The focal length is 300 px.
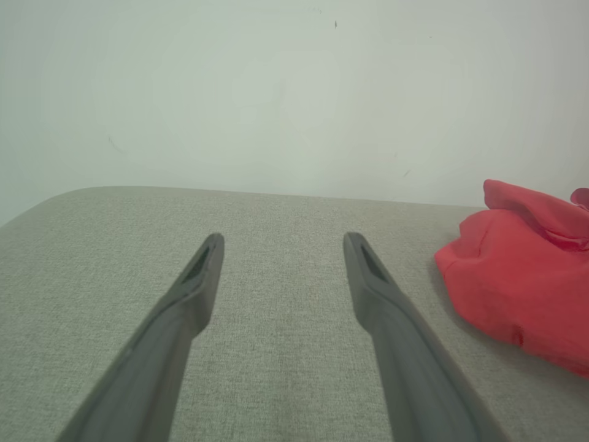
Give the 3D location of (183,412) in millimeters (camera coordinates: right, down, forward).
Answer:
(-66, 114, 165)

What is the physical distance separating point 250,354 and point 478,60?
2.040 ft

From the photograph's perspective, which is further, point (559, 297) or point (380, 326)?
point (559, 297)

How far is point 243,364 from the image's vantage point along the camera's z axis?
194 mm

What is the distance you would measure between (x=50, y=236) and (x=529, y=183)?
0.854 metres

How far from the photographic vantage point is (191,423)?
16.1 cm

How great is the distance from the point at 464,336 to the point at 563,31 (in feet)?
2.032

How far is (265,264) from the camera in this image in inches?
11.14

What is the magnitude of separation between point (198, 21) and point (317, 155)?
0.307 metres

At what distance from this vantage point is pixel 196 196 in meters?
0.417

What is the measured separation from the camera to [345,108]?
1.835 ft

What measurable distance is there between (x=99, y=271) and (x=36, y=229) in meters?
0.142

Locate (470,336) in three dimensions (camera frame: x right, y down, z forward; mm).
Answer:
(139, 91, 231)

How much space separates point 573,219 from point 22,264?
496mm

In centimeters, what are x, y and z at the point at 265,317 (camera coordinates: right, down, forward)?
(-2.2, 7.6, 22.8)

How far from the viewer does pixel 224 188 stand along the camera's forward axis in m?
0.608

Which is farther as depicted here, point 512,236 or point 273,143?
point 273,143

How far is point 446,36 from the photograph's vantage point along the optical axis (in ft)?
1.700

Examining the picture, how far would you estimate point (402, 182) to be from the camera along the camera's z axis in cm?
63.0

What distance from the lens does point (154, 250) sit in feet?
0.954

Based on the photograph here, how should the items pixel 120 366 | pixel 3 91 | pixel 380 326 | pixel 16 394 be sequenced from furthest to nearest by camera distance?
pixel 3 91
pixel 16 394
pixel 380 326
pixel 120 366

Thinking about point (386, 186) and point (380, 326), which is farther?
point (386, 186)

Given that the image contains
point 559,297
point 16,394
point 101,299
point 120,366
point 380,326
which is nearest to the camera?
point 120,366
